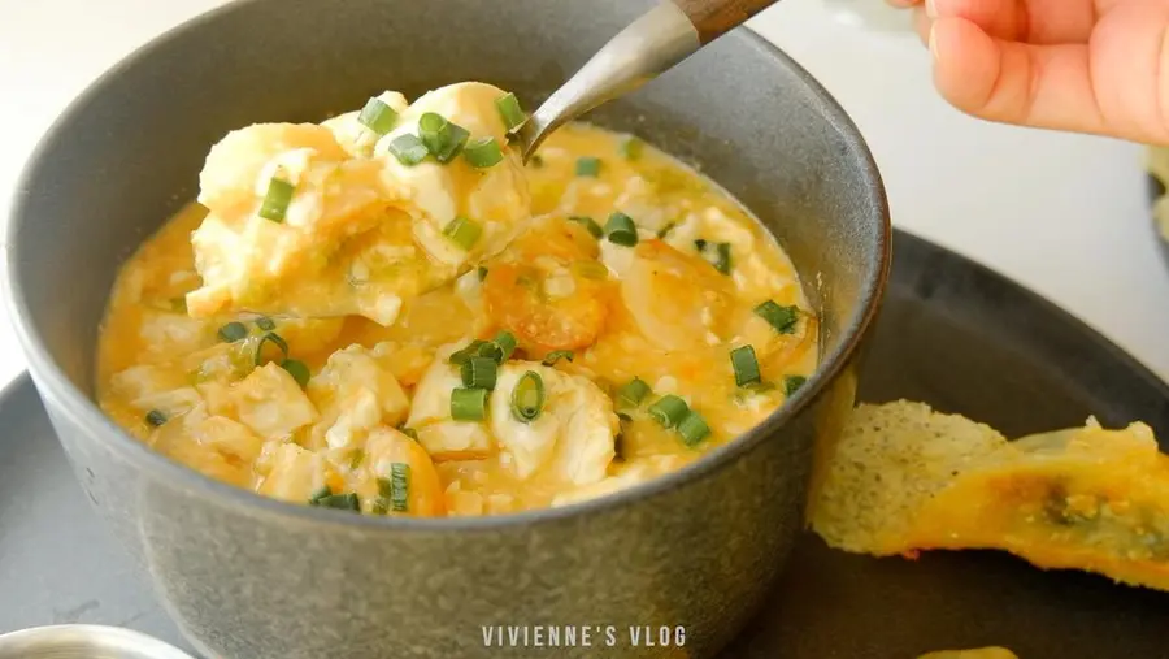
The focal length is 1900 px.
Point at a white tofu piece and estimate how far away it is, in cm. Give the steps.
Location: (272, 402)
Edges: (235, 385), (311, 423)
Span in pixels = √((311 − 235)² + (423 − 385)²) = 85 px
Physical span ≈ 1.5 cm
Depth = focal length × physical span ÷ span in pixels = 1900 × 1.5 ÷ 85 = 33.5 cm
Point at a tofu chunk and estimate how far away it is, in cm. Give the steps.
Location: (556, 426)
Edges: (494, 391), (612, 459)
Span in pixels = √((612 − 494)² + (459 − 391)²) = 136 px
Physical span ≈ 2.4 cm
Depth = focal length × physical span ÷ span in pixels = 1900 × 2.4 ÷ 136 = 33.5 cm
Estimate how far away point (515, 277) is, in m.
0.36
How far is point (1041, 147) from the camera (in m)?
0.47
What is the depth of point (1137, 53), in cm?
35.1
